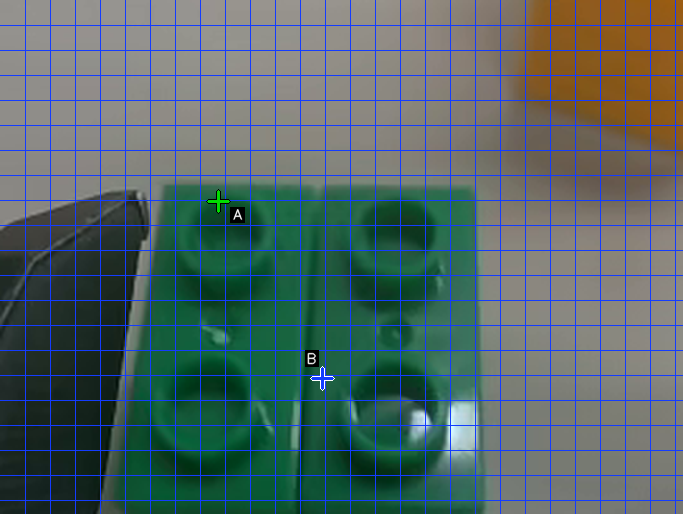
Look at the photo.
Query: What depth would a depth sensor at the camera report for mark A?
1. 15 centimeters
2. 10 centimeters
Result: 2
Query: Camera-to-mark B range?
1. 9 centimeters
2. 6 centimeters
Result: 1
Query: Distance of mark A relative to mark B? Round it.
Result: 2 centimeters
